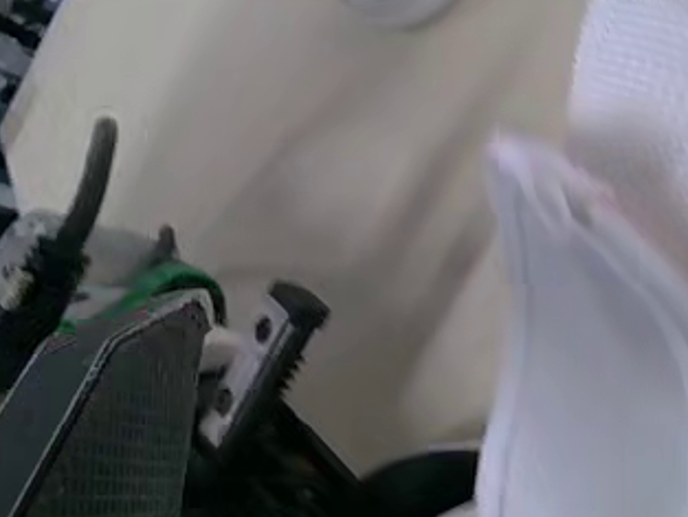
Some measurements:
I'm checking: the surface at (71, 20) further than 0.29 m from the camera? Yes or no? Yes.
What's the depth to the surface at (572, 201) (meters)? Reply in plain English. The z-distance from the camera to the surface at (572, 201) is 0.109 m.
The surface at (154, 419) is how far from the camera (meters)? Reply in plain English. The depth of the surface at (154, 419) is 0.090 m.
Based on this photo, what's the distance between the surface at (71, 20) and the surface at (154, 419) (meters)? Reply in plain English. distance from the surface at (71, 20) to the surface at (154, 419) is roughly 0.620 m
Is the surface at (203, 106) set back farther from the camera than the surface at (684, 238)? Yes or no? Yes.
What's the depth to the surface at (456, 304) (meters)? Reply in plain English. The estimated depth of the surface at (456, 304) from the camera is 0.228 m.
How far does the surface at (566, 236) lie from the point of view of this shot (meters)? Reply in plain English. Along the camera's viewing axis, the surface at (566, 236) is 0.108 m out.
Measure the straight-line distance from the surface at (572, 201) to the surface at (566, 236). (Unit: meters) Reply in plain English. The direct distance between the surface at (572, 201) and the surface at (566, 236) works out to 0.005 m.
